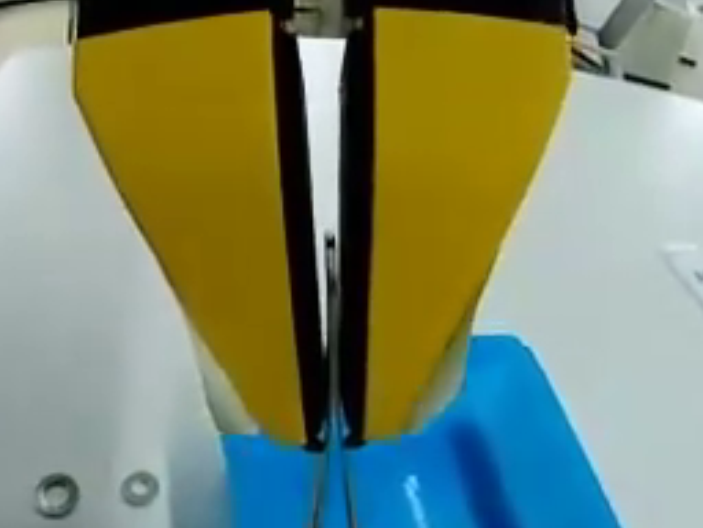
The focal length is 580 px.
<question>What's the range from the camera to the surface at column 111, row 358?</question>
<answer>around 25.5 cm</answer>
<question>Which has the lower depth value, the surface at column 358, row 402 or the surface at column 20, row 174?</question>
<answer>the surface at column 358, row 402</answer>
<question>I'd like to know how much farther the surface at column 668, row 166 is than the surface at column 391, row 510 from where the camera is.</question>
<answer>around 35.3 cm</answer>
